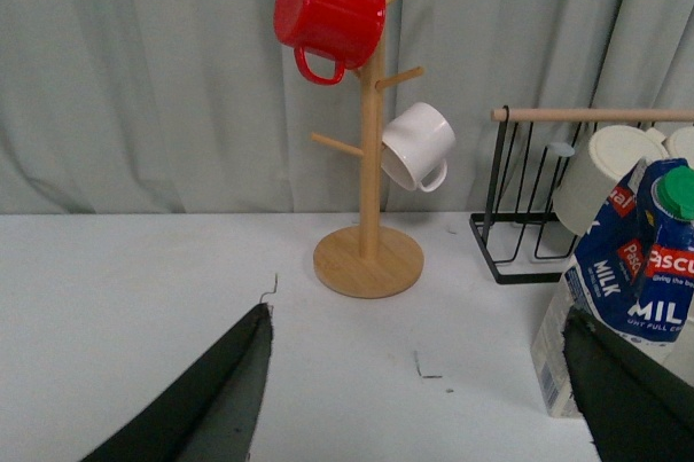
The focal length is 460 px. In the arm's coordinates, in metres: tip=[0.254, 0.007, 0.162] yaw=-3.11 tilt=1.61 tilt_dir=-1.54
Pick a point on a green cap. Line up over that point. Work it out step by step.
Green cap: at (686, 194)
Spot straight below the gripper: below the picture
Gap right in the picture ~ 0.179 m
Gap up in the picture ~ 0.157 m
Picture right, in the arm's axes = (cos(yaw), sin(yaw)) = (cos(-3.11), sin(-3.11)) = (-1.000, -0.032)
Picture up, in the arm's axes = (-sin(yaw), cos(yaw)) = (0.032, -1.000)
Move = gap right * picture right + gap up * picture up = 0.179 * (-1.000, -0.032) + 0.157 * (0.032, -1.000) = (-0.174, -0.163) m
Goal = tip + move = (0.254, 0.007) + (-0.174, -0.163) = (0.080, -0.156) m
Length of the move = sqrt((-0.174)**2 + (-0.163)**2) = 0.238 m
Lined up before moving (within 0.02 m)? 0.238 >= 0.02, so no
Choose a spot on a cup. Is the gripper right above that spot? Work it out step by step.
Cup: at (419, 139)
Spot straight below the gripper: below the picture
Gap right in the picture ~ 0.047 m
Gap up in the picture ~ 0.358 m
Picture right, in the arm's axes = (cos(yaw), sin(yaw)) = (cos(-3.11), sin(-3.11)) = (-1.000, -0.032)
Picture up, in the arm's axes = (-sin(yaw), cos(yaw)) = (0.032, -1.000)
Move = gap right * picture right + gap up * picture up = 0.047 * (-1.000, -0.032) + 0.358 * (0.032, -1.000) = (-0.036, -0.360) m
Goal = tip + move = (0.254, 0.007) + (-0.036, -0.360) = (0.218, -0.353) m
Length of the move = sqrt((-0.036)**2 + (-0.360)**2) = 0.362 m
Lined up (within 0.02 m)? 0.362 >= 0.02, so no
